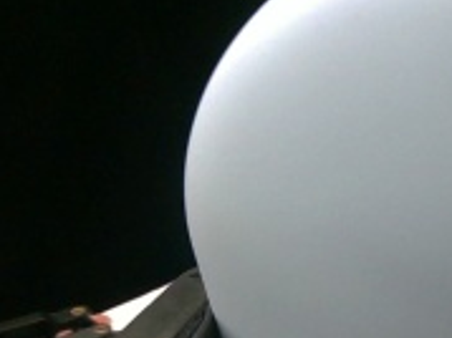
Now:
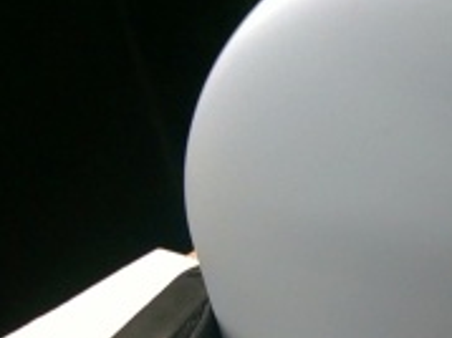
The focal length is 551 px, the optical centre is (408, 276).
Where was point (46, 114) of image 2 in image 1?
hidden
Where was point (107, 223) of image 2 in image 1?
hidden
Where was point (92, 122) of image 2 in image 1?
hidden
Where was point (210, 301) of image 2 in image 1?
on the gripper
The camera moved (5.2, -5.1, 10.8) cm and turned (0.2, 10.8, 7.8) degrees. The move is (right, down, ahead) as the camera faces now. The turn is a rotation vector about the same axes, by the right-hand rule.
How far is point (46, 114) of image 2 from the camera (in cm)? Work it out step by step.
Match in image 1: hidden, so can't triangulate
Depth ≈ 97.1 cm
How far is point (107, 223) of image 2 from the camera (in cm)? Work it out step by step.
Match in image 1: hidden, so can't triangulate
Depth ≈ 112.2 cm
